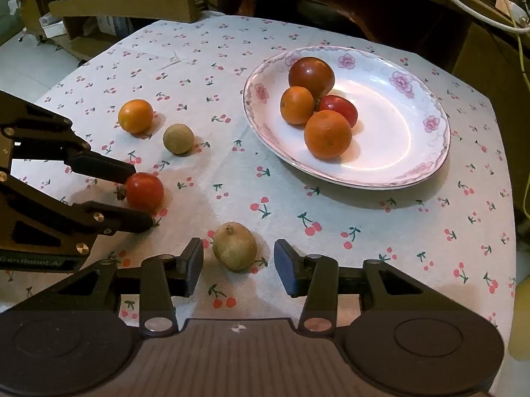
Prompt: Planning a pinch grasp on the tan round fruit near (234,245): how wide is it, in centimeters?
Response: 2.6 cm

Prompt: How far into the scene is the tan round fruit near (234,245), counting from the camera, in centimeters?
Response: 13.4 cm

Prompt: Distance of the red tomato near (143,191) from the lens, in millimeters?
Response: 180 mm

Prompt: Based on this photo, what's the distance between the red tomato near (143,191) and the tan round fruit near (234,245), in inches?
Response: 3.2 in

